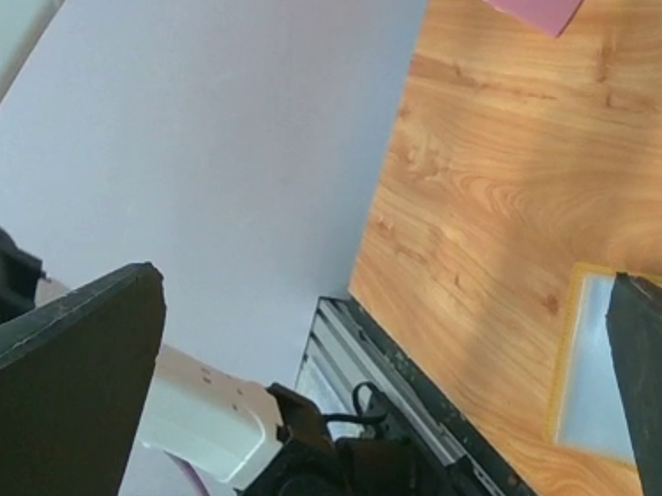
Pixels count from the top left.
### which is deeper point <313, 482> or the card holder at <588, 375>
point <313, 482>

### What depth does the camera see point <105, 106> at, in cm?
77.7 centimetres

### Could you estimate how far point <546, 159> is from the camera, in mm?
537 millimetres

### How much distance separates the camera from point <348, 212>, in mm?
884 millimetres

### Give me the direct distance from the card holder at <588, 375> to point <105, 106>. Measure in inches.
22.2 inches

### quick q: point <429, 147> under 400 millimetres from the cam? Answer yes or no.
no

